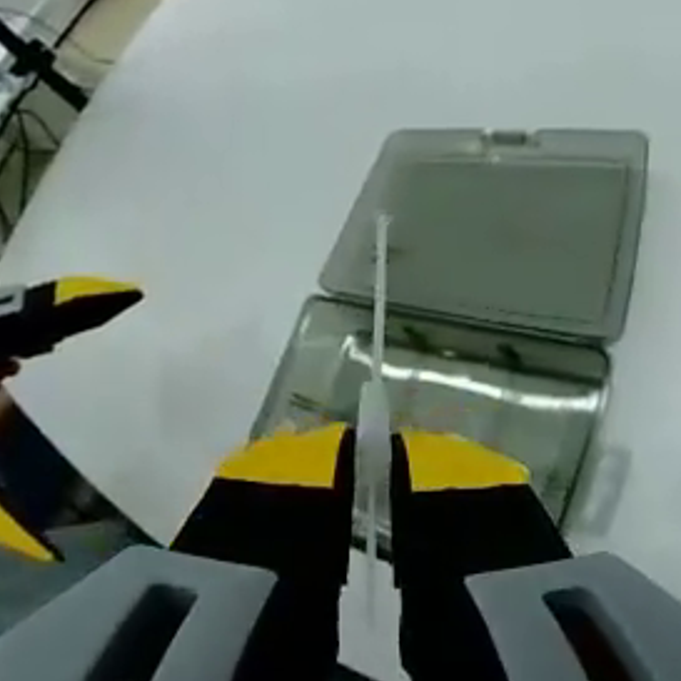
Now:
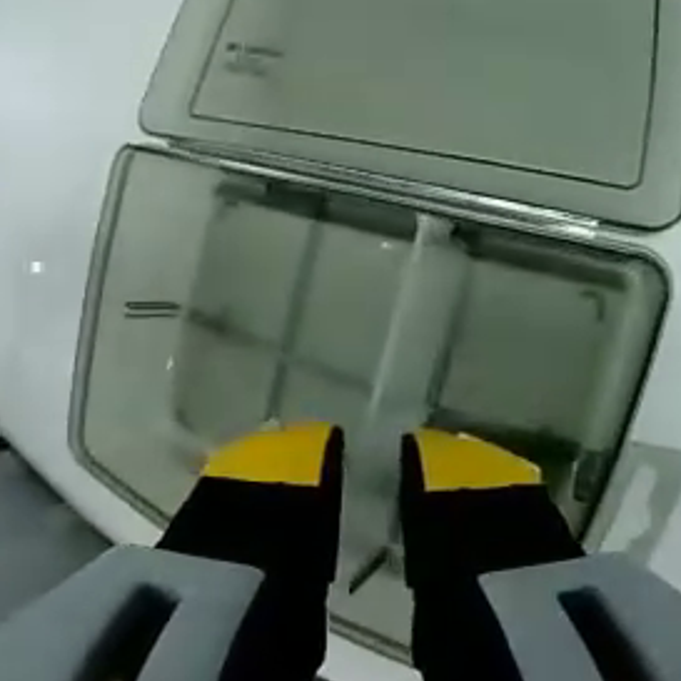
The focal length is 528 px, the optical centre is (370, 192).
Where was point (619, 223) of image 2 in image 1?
[589, 336]
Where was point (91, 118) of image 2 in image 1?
[252, 280]
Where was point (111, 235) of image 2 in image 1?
[295, 347]
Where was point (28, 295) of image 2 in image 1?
[165, 405]
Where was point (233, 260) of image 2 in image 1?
[363, 377]
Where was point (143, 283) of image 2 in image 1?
[305, 382]
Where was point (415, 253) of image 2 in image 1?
[480, 370]
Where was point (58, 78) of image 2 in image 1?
[221, 247]
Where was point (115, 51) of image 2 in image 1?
[275, 236]
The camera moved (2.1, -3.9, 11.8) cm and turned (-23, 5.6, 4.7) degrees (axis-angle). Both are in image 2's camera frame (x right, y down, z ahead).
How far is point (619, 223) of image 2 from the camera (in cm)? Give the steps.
Same point in image 1: (589, 336)
Lens distortion: too large to triangulate
Depth by eye ≈ 10.4 cm
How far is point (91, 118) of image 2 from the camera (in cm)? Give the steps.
Same point in image 1: (252, 280)
Lens distortion: too large to triangulate
Depth by eye ≈ 24.3 cm
